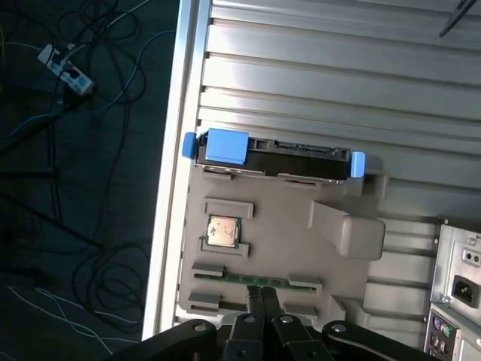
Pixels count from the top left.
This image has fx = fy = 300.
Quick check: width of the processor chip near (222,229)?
4 cm
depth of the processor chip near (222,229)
34 cm
